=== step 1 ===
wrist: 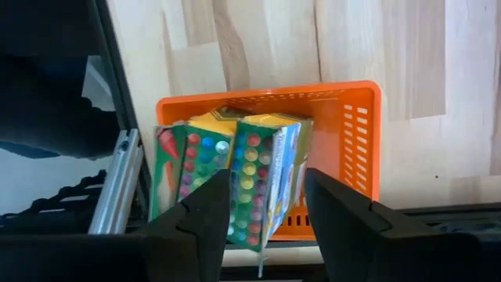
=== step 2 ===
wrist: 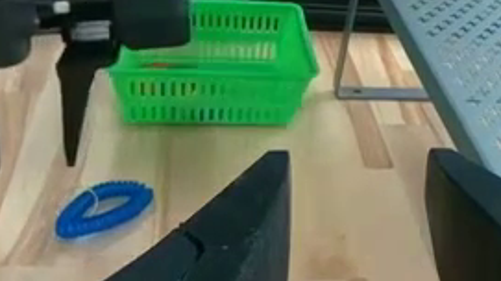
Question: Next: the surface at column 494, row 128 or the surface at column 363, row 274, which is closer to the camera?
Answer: surface at column 494, row 128

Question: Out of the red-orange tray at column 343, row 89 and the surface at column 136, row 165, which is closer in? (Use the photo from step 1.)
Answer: red-orange tray at column 343, row 89

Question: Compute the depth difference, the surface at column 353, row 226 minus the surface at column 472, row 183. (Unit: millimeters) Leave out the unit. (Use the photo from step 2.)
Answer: 311

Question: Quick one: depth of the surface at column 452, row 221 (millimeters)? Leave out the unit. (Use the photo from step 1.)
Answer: 213

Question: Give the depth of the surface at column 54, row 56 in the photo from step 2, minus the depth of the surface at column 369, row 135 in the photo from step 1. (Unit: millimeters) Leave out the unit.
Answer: 356

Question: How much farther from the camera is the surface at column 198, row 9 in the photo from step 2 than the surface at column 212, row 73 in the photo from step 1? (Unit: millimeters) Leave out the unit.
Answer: 273

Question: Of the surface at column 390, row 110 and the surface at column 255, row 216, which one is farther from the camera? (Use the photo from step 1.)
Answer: surface at column 390, row 110

